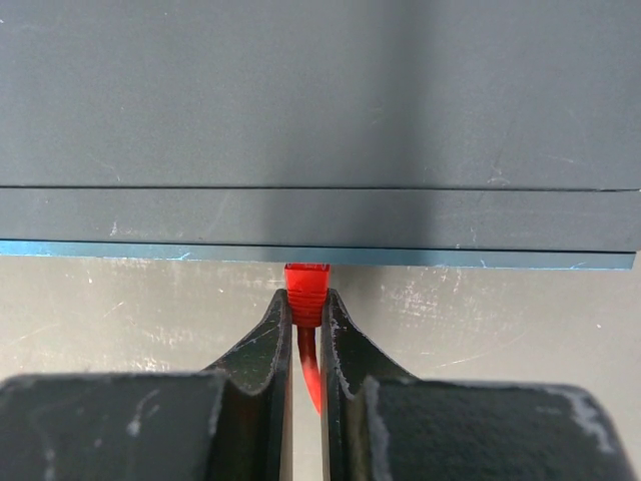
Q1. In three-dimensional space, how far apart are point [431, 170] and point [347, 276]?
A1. Approximately 0.070 m.

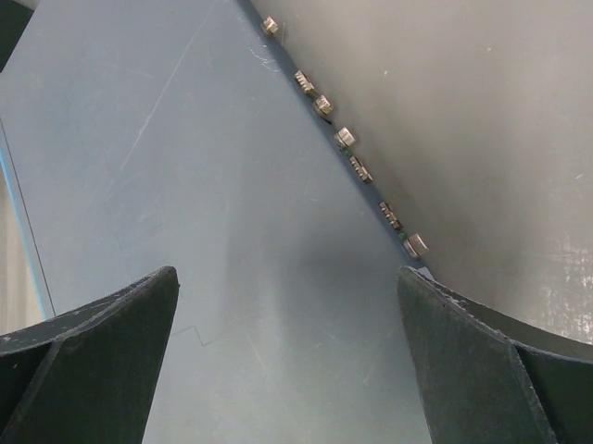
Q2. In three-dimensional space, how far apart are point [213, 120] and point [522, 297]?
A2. Approximately 0.185 m.

